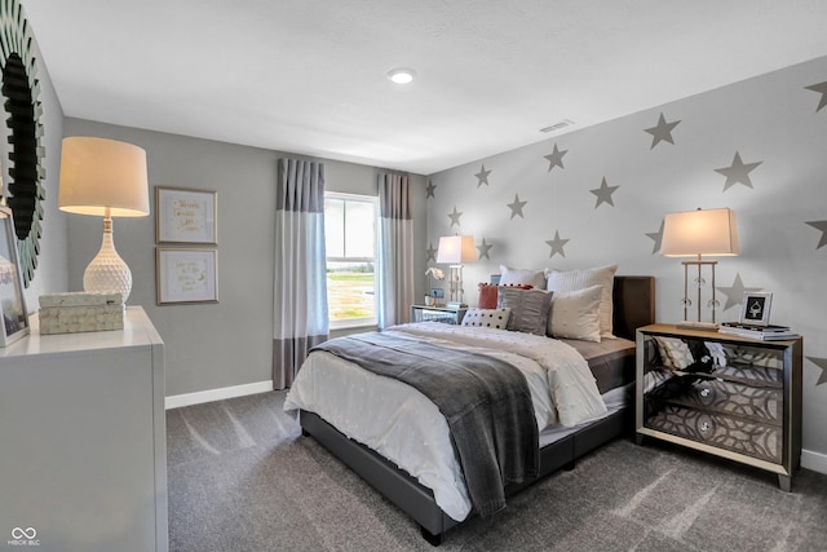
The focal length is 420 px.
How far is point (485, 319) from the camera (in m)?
3.25
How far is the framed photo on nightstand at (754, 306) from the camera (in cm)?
245.8
